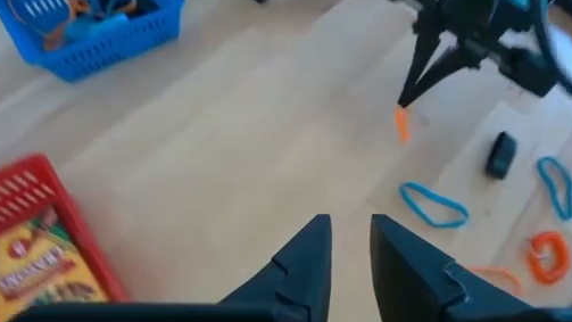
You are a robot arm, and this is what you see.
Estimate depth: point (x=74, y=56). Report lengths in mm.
approx. 363 millimeters
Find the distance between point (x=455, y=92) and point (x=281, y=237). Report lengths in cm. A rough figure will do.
approx. 28 centimeters
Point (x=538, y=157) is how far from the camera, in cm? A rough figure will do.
approx. 41 centimeters
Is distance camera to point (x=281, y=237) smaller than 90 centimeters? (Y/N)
Y
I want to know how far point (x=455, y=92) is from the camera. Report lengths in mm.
approx. 437 millimeters
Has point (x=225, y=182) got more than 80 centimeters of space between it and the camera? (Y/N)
N
